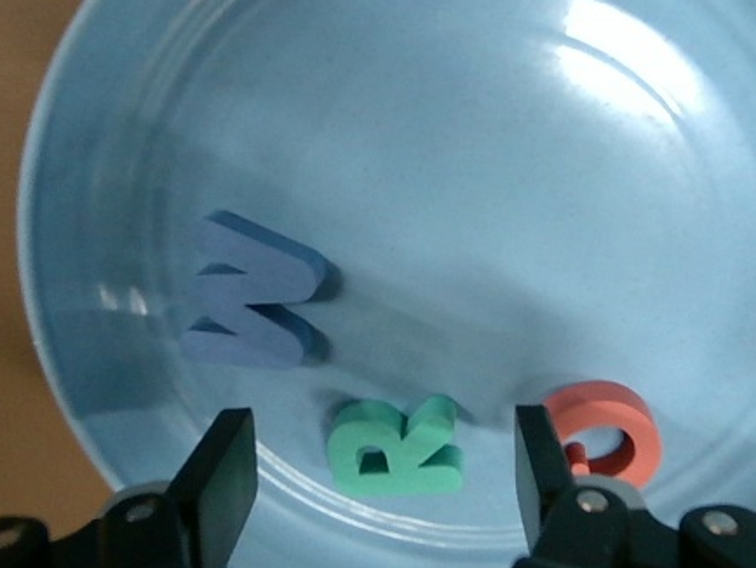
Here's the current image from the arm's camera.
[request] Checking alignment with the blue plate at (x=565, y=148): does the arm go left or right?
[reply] Pretty sure it's right.
